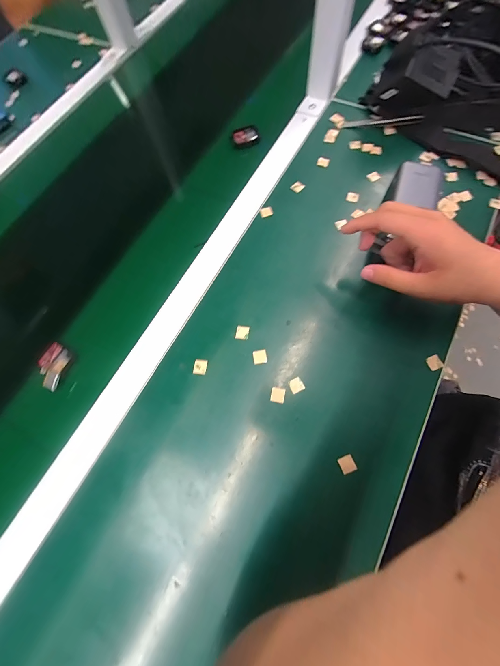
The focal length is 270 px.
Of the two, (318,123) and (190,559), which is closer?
(190,559)

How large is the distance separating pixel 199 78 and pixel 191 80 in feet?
0.129

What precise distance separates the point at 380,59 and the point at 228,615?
84.2cm

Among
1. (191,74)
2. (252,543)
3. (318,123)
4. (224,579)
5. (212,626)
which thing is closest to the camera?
(212,626)

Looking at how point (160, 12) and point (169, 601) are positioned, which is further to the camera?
point (160, 12)

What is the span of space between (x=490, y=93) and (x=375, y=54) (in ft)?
0.757

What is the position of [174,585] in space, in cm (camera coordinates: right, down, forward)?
(-7.2, 24.1, 25.3)

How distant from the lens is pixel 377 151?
0.420 metres

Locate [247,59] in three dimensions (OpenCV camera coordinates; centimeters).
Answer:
(-1.0, -107.5, 104.2)

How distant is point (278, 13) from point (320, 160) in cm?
103.8

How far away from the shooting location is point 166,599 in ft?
0.826

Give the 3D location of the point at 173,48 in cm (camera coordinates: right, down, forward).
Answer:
(-28.8, -107.9, 100.6)

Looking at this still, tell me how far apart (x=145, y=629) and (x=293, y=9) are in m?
1.667

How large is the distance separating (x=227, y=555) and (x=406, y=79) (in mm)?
635

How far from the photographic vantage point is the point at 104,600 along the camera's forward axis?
0.850 ft

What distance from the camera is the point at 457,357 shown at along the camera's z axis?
1.069 meters

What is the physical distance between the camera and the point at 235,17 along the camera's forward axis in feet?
2.995

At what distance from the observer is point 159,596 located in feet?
0.835

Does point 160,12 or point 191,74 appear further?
point 191,74

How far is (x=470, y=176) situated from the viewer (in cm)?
39.5

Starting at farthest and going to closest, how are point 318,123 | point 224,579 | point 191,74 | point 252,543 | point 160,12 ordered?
1. point 191,74
2. point 160,12
3. point 318,123
4. point 252,543
5. point 224,579

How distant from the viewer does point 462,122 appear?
41.1 centimetres

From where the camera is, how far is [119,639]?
247 mm
